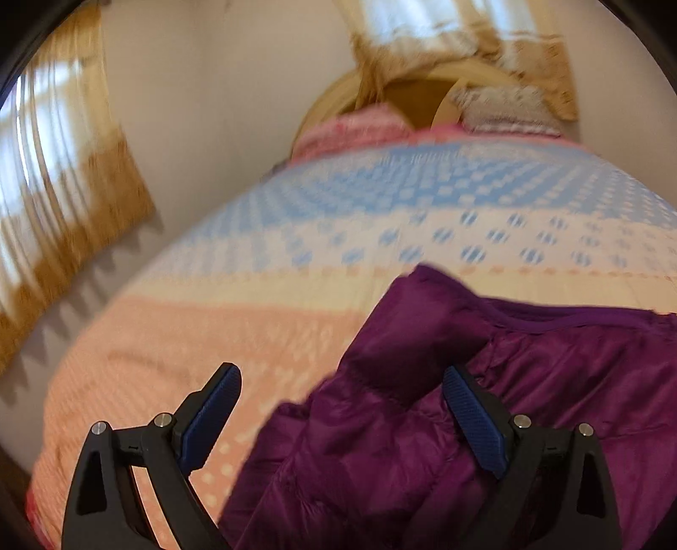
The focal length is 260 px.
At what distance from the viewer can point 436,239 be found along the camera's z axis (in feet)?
0.980

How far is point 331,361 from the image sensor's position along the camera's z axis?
0.668 ft

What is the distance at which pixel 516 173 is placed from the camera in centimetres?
43.6

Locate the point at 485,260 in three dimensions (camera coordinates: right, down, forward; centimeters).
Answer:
(15.1, -3.2, 24.4)

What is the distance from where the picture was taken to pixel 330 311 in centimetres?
25.3

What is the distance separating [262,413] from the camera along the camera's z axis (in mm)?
176

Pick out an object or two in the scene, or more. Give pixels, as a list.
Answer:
- jacket (550, 360)

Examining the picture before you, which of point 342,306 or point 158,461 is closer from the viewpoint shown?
point 158,461

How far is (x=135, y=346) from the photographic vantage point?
0.290 metres

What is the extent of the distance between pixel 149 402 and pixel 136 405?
26 mm

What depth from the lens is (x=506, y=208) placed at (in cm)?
31.9

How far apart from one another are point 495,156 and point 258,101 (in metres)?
1.795

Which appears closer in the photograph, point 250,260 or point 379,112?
point 250,260

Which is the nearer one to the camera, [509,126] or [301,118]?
[509,126]

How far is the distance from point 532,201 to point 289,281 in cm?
39.7

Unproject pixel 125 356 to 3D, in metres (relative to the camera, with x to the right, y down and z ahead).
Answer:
(-0.316, 0.094, 0.277)

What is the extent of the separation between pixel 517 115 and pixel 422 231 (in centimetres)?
129.1

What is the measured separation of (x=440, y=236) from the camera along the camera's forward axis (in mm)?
303
